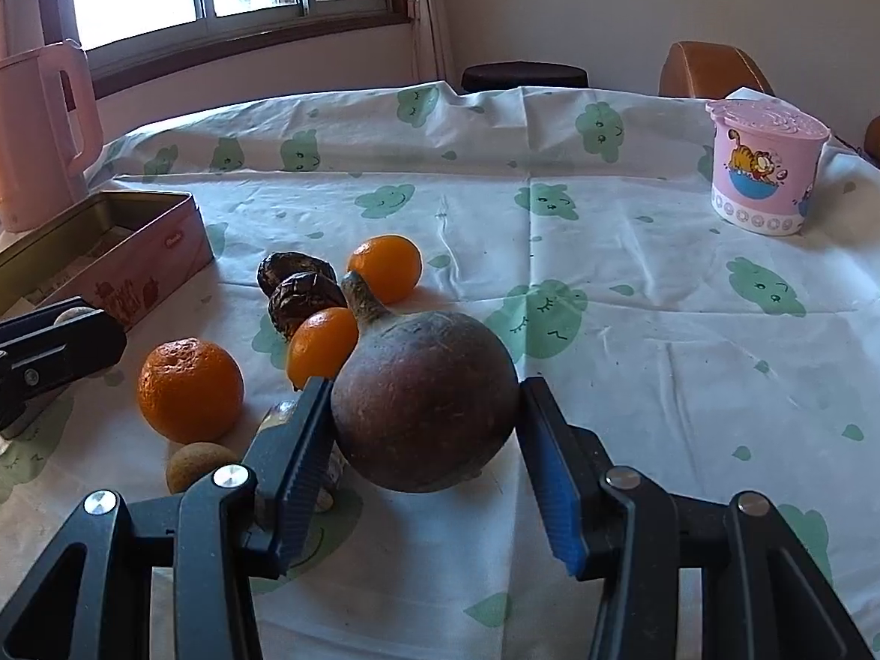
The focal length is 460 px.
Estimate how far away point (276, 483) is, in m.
0.075
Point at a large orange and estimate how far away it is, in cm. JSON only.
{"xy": [190, 386], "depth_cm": 15.5}
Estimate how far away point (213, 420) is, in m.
0.160
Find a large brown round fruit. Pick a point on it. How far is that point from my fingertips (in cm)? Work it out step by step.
Where the fingertips would meet: pixel (426, 395), depth ≈ 12.9 cm
Large brown round fruit: pixel (423, 403), depth ≈ 9.4 cm
Forward = object depth − fingertip depth = 9.4 − 12.9 = -3.5 cm
Right of the fingertips ≈ -0.1 cm
Down from the fingertips ≈ -0.8 cm
Total distance = √(forward² + right² + down²) = √((-3.5)² + (-0.1)² + (-0.8)²) = 3.6 cm
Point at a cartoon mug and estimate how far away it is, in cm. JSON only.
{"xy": [764, 145], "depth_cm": 24.4}
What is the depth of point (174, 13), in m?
1.225
